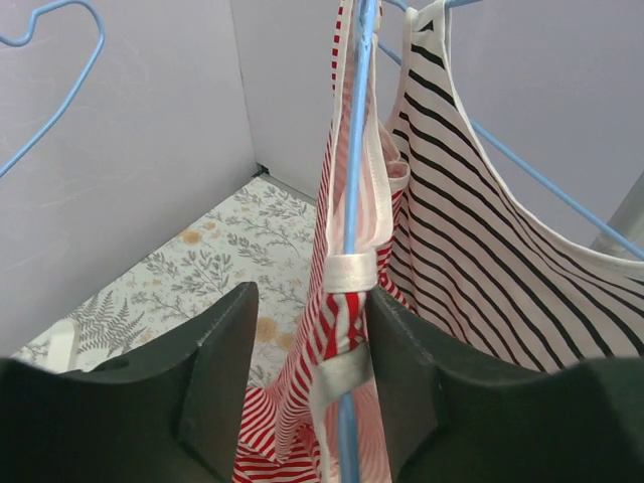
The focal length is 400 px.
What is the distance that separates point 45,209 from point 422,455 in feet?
1.964

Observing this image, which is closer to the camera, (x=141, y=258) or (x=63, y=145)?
(x=63, y=145)

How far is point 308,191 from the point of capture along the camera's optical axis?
76.0 cm

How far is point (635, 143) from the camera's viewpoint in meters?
0.385

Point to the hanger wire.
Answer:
(352, 181)

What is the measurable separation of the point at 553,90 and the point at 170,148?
539 mm

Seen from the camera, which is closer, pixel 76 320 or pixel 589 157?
pixel 589 157

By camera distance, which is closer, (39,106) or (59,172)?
(39,106)

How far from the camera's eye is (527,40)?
39.1 centimetres

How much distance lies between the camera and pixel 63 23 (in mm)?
447

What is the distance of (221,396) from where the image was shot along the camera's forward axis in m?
0.095

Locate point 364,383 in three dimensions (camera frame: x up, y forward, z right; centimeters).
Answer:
(-4.8, 13.5, 1.7)

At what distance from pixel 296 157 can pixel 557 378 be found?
0.713 m

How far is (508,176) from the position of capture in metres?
0.493

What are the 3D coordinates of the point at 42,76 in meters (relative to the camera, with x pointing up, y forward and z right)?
(0.196, 0.455, -0.317)

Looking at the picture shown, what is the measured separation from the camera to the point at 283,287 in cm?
60.5

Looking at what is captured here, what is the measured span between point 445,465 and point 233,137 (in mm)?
740

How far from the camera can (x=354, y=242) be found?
136mm
